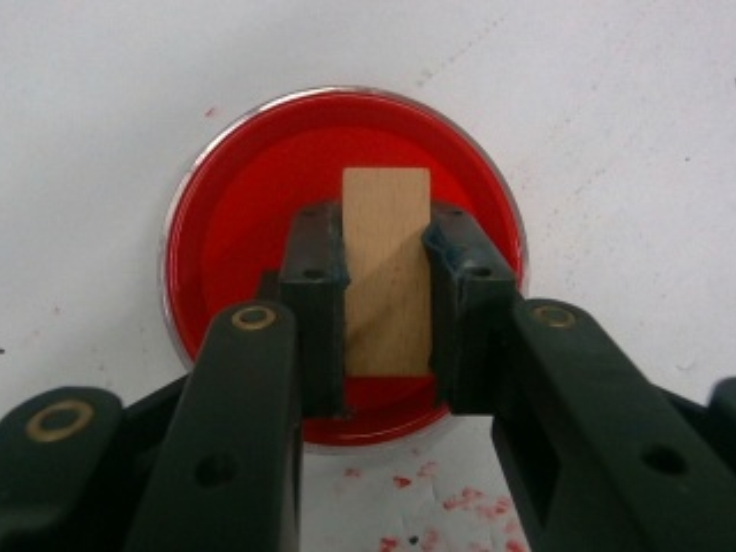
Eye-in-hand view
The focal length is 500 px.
How far off is the small wooden stamp block located at (387, 277) from the spot at (527, 447)?
Options: 2.8 inches | 0.8 inches | 0.5 inches | 1.5 inches

1.5 inches

depth from camera for the spot at (527, 447)
Options: 3.0 inches | 1.6 inches

3.0 inches

Checking: how far is the spot at (603, 376) from my camera right now?
Options: 2.6 inches | 1.3 inches

2.6 inches

What depth does the camera see the spot at (348, 424) at?
Options: 1.3 inches | 4.1 inches | 7.3 inches | 2.4 inches

4.1 inches

Any idea how far the spot at (399, 511) is from the white table located at (37, 139)?
Options: 10.4 inches | 4.9 inches | 2.3 inches

4.9 inches

Which sits in front relative to the camera, the white table located at (37, 139) or the small wooden stamp block located at (387, 277)?
Options: the small wooden stamp block | the white table

the small wooden stamp block

Find the depth of the spot at (399, 511).
Options: 4.6 inches | 9.2 inches

4.6 inches

